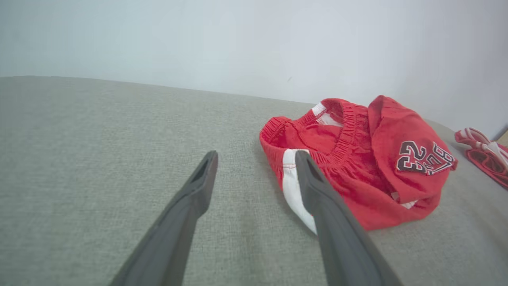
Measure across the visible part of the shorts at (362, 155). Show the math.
True span ≈ 18.5 cm
Edge pixels: (278, 116), (441, 193)
Apparent span = √((441 − 278)² + (193 − 116)²) = 180 px
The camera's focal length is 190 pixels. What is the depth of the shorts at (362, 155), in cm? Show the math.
Depth = focal length × true span ÷ apparent span = 190 × 18.5 ÷ 180 = 19.5 cm
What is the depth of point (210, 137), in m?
0.230
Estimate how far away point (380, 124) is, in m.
0.219
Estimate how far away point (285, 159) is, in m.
0.172
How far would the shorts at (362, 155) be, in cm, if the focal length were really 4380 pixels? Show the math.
Depth = focal length × true span ÷ apparent span = 4380 × 18.5 ÷ 180 = 450.2 cm
